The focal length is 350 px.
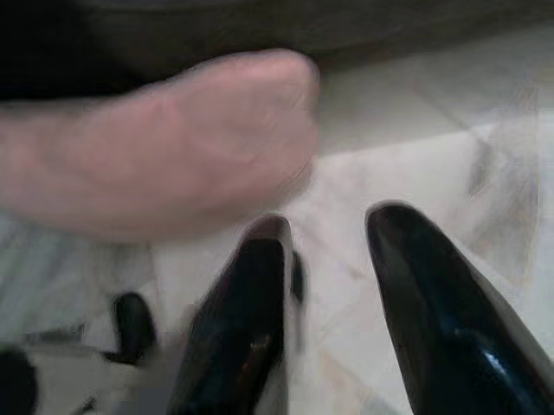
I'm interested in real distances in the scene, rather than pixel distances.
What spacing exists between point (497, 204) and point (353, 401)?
44.6 centimetres

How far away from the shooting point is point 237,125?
348 mm

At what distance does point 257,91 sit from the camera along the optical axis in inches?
12.93

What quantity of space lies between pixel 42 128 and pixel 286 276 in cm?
39.4

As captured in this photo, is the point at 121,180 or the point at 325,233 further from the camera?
the point at 325,233

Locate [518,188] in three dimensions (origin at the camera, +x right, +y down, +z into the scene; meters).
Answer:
(0.446, -0.019, 0.635)

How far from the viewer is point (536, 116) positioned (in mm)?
642

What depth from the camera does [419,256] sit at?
0.231ft

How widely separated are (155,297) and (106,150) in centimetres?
39.4

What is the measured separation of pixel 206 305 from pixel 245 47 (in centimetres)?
30.6

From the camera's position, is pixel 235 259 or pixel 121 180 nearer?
pixel 235 259

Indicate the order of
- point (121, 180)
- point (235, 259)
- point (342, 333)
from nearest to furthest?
point (235, 259), point (121, 180), point (342, 333)

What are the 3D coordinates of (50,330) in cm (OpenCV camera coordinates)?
(-44.6, 26.1, 67.6)

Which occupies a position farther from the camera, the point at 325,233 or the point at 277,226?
the point at 325,233

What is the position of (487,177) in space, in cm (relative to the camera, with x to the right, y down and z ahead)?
(39.0, -3.8, 63.8)

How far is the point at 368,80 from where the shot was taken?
2.258ft

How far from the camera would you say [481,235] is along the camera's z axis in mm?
634

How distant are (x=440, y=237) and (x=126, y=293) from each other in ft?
2.289

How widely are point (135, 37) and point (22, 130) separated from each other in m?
0.181

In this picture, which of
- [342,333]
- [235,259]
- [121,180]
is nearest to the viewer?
[235,259]

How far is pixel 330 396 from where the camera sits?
621mm

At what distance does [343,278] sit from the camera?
0.636 m

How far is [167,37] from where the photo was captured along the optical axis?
0.290 m
